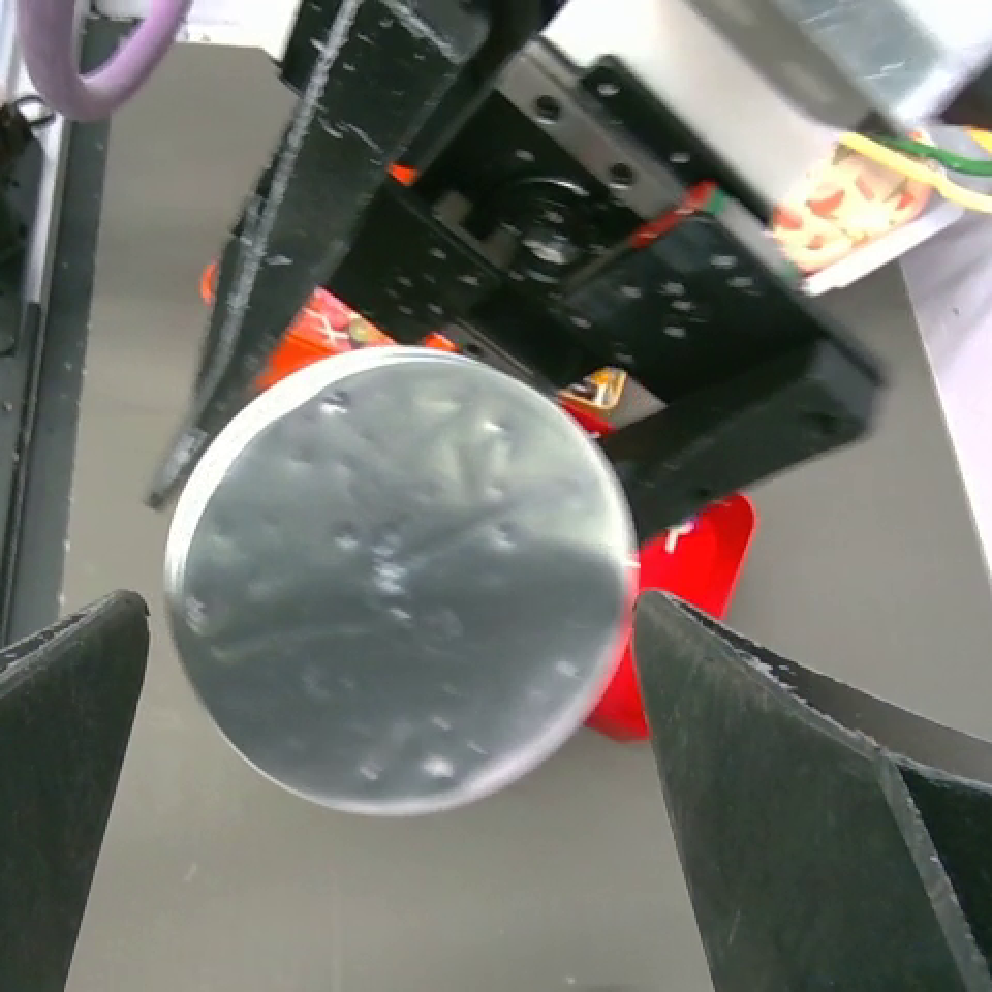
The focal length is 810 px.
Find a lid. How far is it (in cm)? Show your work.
Location: (399, 579)
Opposite edges: (207, 707), (597, 447)
Apparent span = sqrt((597 - 207)^2 + (707 - 447)^2) = 469 px
Actual span ≈ 8.3 cm
Depth = focal length * actual span / apparent span = 810 * 8.3 / 469 = 14.3 cm
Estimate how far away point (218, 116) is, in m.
0.690
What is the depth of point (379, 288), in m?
0.213
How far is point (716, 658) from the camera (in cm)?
11.3
